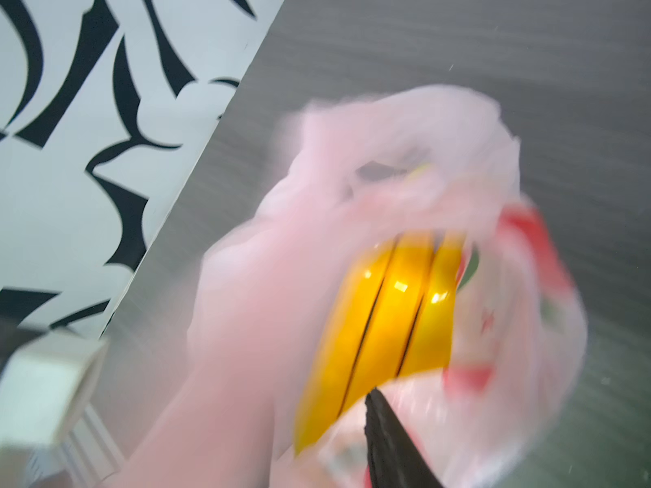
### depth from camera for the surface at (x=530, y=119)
The depth is 10.1 in.

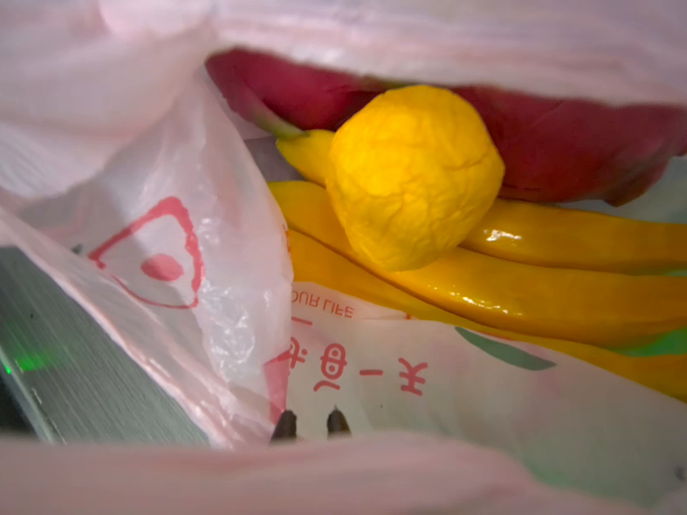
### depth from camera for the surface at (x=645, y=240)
The depth is 5.3 in.

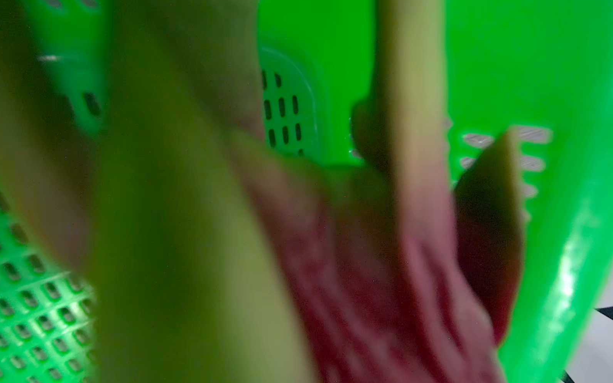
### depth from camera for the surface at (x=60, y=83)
The depth is 3.1 in.

